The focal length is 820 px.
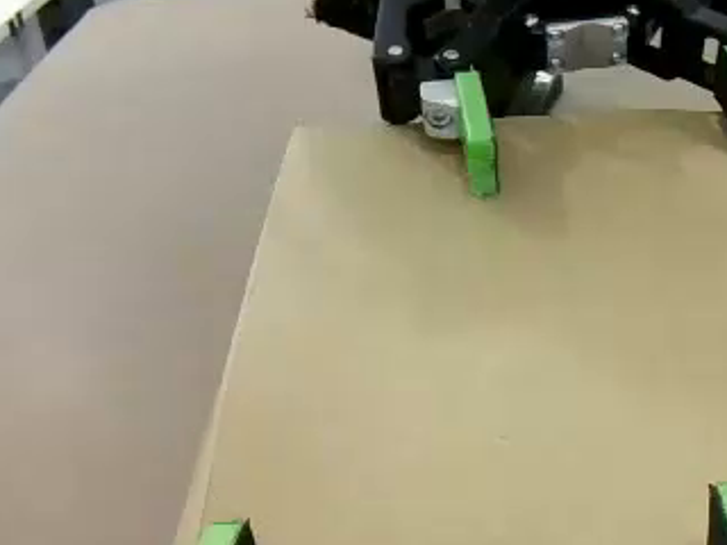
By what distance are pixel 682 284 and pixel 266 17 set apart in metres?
0.522

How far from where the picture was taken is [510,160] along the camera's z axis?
25.7 cm

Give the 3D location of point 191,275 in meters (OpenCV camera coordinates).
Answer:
(-0.078, 0.001, 0.369)

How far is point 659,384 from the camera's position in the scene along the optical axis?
0.165 m

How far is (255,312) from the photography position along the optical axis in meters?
0.207

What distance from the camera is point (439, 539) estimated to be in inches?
5.67

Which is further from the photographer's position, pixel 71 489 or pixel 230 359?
pixel 71 489

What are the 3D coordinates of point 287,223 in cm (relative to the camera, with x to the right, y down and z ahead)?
(-2.2, -1.4, 24.1)

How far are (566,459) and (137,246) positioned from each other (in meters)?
0.288

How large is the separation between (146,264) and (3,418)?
0.104 m

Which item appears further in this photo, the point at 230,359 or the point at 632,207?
the point at 632,207

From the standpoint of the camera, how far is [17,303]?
1.213 ft

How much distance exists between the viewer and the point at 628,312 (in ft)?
0.611

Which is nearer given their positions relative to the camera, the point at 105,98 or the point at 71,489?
the point at 71,489

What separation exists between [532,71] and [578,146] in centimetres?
4.7

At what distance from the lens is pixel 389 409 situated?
173 mm

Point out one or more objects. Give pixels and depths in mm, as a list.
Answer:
- cardboard [537,421]: 163 mm

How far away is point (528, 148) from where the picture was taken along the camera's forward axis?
0.261 metres
